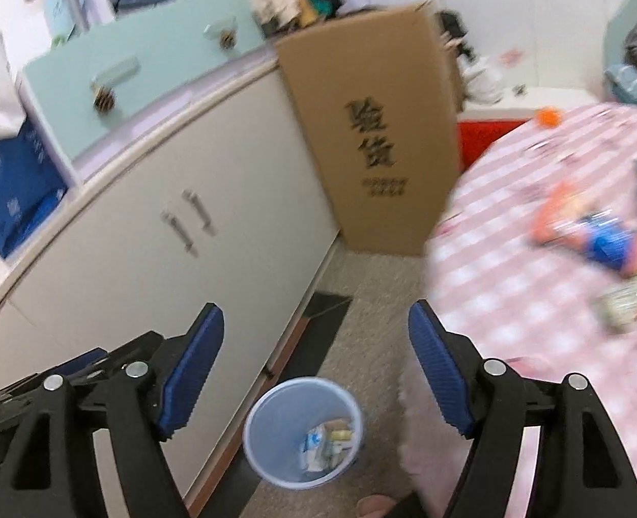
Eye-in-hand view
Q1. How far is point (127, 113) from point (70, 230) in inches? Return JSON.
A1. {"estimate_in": 11.9}

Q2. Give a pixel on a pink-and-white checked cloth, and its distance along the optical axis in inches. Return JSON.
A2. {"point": [518, 277], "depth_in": 6.2}

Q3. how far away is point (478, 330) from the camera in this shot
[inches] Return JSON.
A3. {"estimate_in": 5.8}

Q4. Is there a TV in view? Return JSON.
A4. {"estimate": false}

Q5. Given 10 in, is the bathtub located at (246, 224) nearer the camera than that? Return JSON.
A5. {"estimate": null}

